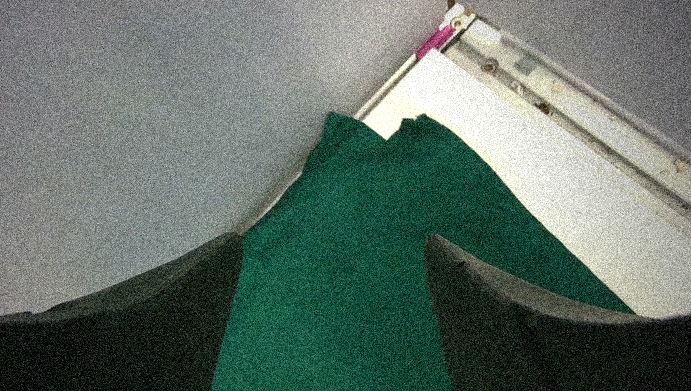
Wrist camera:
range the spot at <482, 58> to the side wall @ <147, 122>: 24.3cm
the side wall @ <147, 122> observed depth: 16.5cm
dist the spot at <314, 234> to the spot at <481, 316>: 19.3cm
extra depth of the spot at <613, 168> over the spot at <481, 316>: 15.6cm
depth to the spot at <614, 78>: 22.5cm
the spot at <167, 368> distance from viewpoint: 8.9cm
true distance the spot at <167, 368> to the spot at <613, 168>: 28.7cm
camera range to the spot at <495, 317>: 7.8cm
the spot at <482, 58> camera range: 27.6cm
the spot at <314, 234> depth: 27.2cm
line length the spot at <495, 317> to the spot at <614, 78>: 22.9cm
